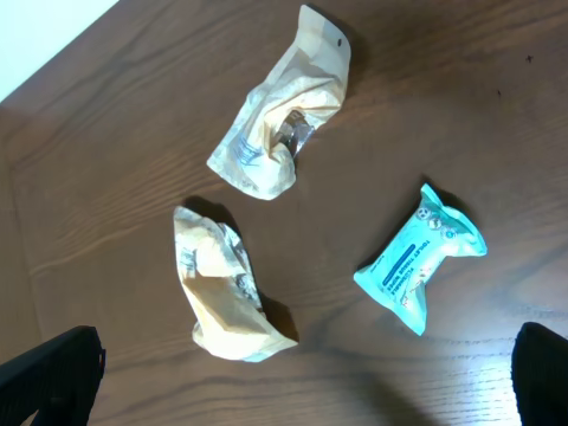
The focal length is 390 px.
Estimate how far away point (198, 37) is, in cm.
52.8
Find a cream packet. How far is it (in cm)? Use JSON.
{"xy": [295, 101], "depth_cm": 39.9}
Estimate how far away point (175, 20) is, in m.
0.547
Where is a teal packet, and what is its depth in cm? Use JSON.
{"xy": [439, 234], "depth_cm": 34.2}
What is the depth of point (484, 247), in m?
0.332
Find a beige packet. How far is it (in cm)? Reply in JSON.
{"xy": [234, 331], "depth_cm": 42.6}
